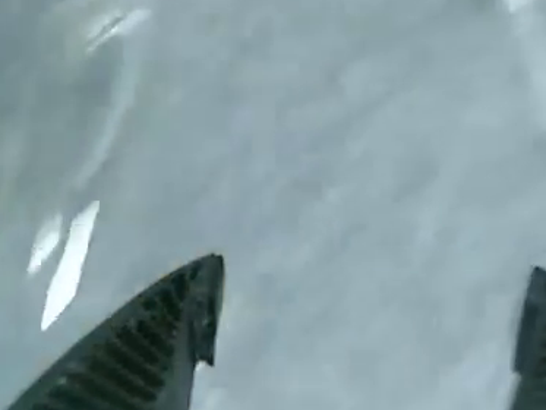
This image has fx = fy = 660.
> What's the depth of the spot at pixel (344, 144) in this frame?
approx. 23.3 centimeters
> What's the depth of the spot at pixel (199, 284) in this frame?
approx. 11.8 centimeters
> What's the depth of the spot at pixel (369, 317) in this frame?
approx. 23.9 centimeters
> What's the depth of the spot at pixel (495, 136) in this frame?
approx. 23.8 centimeters
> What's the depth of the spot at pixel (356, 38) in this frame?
approx. 23.0 centimeters
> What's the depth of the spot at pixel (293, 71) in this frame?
approx. 22.9 centimeters
